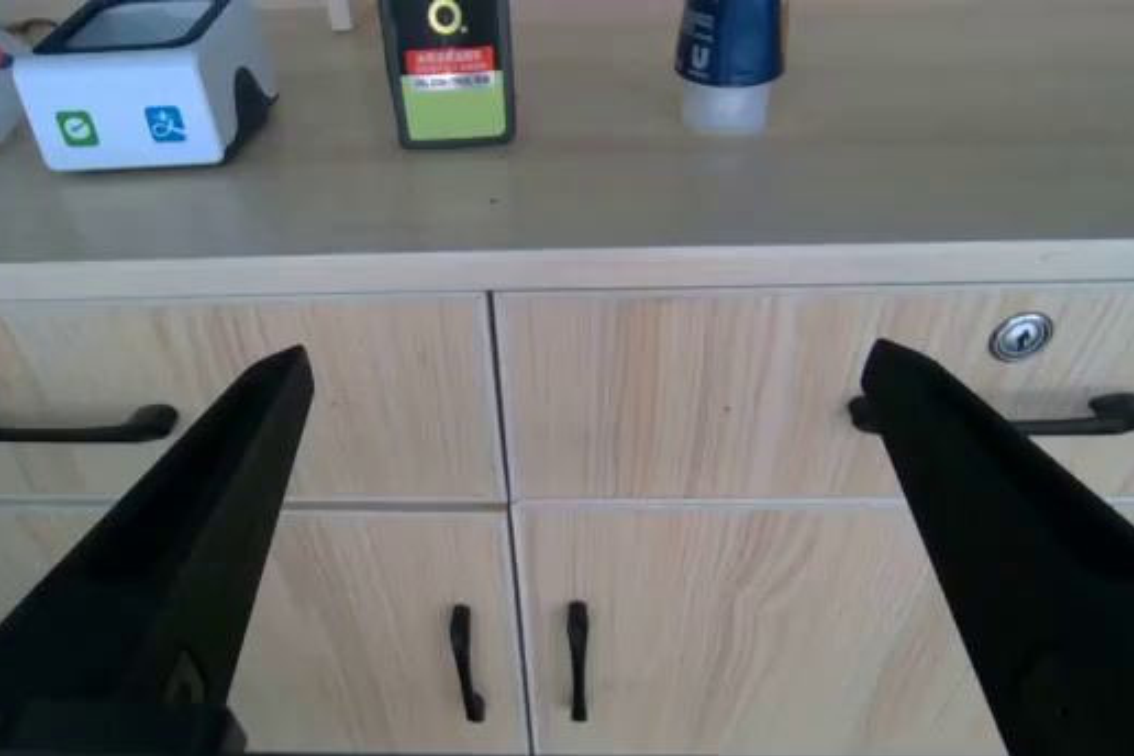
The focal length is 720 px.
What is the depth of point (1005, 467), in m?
0.089
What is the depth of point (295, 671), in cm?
51.8
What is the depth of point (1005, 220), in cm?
30.7
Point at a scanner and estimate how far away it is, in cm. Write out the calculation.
Location: (137, 99)
Opposite edges: (17, 90), (274, 76)
Apparent span = √((274 - 17)² + (90 - 76)²) = 257 px
True span ≈ 13.1 cm
Depth = focal length × true span / apparent span = 720 × 13.1 / 257 = 36.7 cm
